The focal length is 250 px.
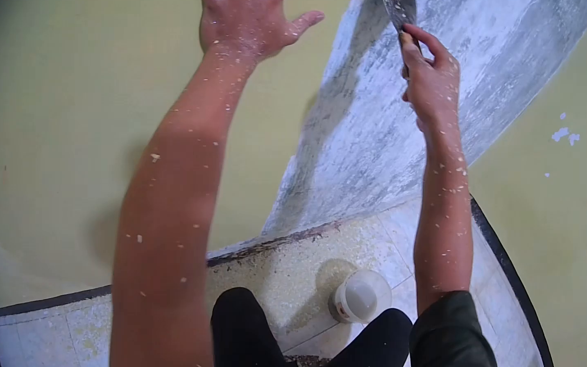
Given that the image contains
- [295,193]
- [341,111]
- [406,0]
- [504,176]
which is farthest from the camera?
[504,176]

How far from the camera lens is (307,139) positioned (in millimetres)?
515

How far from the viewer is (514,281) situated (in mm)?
1165

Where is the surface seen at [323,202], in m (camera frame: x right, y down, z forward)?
(0.099, 0.063, 0.831)

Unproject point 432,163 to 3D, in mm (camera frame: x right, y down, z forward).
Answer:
(160, -25, 259)

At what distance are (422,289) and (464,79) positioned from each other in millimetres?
576

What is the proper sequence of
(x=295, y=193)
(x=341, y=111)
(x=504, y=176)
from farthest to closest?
(x=504, y=176) → (x=295, y=193) → (x=341, y=111)

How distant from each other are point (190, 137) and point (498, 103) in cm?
113.3

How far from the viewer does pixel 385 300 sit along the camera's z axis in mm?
858

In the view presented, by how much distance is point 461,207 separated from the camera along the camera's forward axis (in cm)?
24.9

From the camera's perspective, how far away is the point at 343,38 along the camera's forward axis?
32.5 cm

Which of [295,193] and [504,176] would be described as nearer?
[295,193]

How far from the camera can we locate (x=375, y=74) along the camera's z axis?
16.53 inches

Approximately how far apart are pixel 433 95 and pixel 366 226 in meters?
1.045

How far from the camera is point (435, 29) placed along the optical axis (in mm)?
353

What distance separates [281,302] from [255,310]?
26.7 centimetres

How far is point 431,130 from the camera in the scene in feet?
0.783

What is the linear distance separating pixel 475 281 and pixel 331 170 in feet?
4.132

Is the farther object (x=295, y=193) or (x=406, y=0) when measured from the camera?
(x=295, y=193)

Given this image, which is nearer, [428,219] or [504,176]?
[428,219]

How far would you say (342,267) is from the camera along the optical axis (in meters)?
1.042

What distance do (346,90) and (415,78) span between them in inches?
8.37

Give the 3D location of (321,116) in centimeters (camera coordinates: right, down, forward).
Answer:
(5.1, -12.8, 46.3)
